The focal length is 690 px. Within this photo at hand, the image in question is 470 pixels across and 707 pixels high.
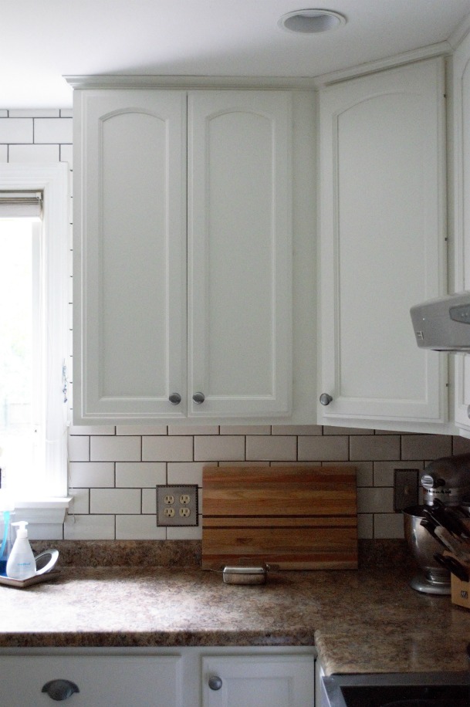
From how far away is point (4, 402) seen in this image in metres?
2.40

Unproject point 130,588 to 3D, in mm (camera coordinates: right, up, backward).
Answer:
(-313, -700, -2057)

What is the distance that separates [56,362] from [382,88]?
1331mm

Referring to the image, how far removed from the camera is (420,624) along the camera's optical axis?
176 cm

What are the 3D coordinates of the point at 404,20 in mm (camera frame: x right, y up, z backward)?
(400, 785, -1628)

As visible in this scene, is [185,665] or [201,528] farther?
[201,528]

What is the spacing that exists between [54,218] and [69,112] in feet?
1.19

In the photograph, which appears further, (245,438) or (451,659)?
(245,438)

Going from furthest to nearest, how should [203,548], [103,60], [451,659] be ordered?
[203,548]
[103,60]
[451,659]

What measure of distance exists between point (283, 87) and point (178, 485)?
128 cm

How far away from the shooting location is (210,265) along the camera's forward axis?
1953 millimetres

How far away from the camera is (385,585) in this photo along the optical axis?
6.81 ft

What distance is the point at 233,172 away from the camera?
1952 mm

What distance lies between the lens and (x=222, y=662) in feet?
5.70

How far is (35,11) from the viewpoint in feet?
5.20

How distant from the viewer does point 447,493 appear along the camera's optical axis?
1995 mm

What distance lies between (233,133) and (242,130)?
0.03 m

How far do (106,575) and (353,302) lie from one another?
116cm

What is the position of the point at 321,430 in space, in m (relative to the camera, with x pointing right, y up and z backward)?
(0.29, -0.26, -2.30)

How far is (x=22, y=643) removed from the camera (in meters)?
1.72

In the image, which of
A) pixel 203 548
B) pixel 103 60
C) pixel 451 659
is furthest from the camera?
pixel 203 548

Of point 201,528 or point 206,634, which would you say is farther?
point 201,528

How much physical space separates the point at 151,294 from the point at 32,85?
758 millimetres
